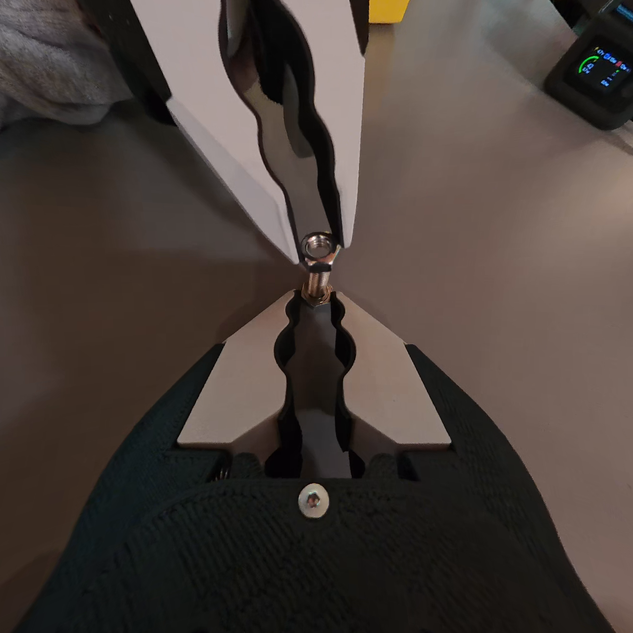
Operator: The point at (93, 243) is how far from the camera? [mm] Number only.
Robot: 151
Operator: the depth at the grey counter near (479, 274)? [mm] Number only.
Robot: 176
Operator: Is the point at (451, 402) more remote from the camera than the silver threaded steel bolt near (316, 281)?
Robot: no
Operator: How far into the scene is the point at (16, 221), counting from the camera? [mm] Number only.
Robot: 150
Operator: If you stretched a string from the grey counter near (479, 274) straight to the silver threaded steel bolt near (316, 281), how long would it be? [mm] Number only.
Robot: 117
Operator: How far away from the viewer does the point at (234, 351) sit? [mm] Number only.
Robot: 93
